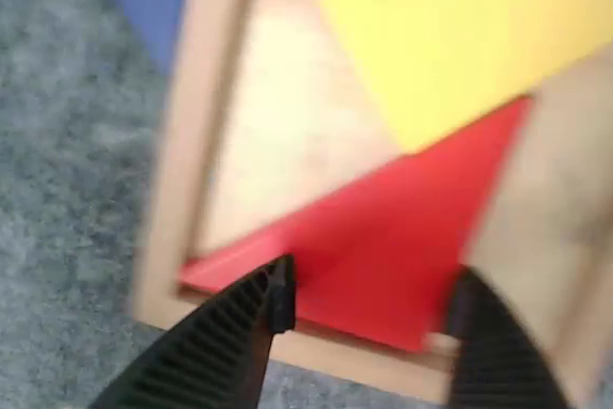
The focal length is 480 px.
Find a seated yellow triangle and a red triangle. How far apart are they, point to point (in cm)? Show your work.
Seated yellow triangle: pixel (452, 25), depth ≈ 10.7 cm
Red triangle: pixel (376, 248), depth ≈ 12.2 cm
Offset across the image ≈ 5.3 cm
Depth offset = 12.2 - 10.7 = 1.5 cm
Total distance = √(offset across the image² + depth offset²) = √(5.3² + 1.5²) = 5.5 cm
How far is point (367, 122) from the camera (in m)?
0.118
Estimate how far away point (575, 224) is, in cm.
11.8
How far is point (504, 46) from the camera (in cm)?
10.7
